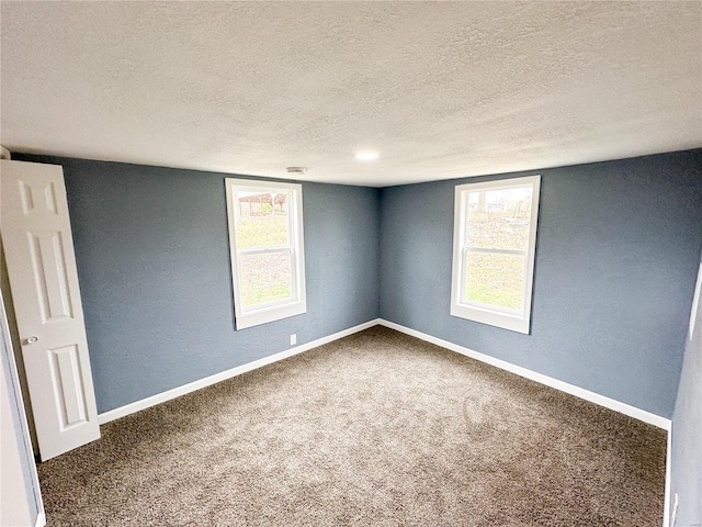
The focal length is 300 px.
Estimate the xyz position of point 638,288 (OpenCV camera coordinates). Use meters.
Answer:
(2.35, 0.20, 2.44)

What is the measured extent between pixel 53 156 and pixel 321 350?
10.4ft

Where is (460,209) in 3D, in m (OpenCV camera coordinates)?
(1.31, -0.65, 3.59)

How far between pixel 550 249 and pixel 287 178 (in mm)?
2879

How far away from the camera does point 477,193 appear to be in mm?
3490

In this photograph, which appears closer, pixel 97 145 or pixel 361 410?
pixel 97 145

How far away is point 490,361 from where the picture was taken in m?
3.49

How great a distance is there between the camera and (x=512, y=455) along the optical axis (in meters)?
2.15

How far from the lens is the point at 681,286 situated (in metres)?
2.25

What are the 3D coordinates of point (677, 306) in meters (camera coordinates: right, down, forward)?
(2.49, 0.33, 2.28)

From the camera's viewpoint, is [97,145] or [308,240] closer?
[97,145]

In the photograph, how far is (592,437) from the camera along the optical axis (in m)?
2.31

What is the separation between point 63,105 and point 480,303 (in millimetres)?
3802

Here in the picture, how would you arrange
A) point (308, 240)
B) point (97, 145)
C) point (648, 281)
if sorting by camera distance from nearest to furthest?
point (97, 145) → point (648, 281) → point (308, 240)

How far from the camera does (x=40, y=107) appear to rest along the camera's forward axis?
4.02 ft

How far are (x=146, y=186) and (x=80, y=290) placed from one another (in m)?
0.97

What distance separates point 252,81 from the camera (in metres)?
1.02

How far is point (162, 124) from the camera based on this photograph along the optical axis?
1471 millimetres

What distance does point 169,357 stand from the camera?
111 inches

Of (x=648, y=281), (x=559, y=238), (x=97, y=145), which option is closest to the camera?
(x=97, y=145)

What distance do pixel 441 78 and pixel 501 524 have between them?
2243mm

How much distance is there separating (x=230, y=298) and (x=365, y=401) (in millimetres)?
1744

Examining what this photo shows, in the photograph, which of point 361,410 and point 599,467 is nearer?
point 599,467
